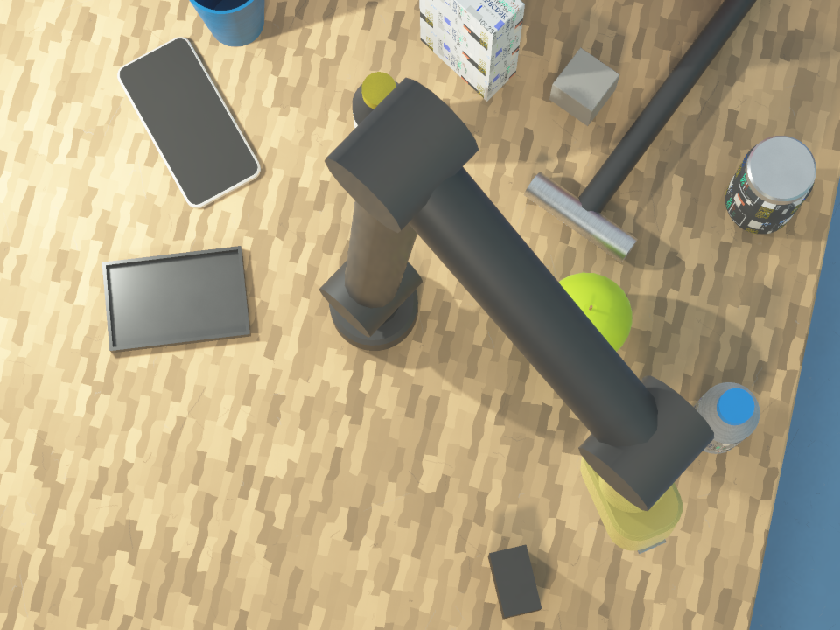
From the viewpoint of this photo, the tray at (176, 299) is 1.6 metres away.
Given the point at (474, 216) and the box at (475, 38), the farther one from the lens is the box at (475, 38).
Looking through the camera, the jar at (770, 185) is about 1.5 metres away.
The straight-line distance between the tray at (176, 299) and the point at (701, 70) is 0.5 metres.
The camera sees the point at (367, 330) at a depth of 1.5 metres.
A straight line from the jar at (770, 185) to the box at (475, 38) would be 0.3 metres long.
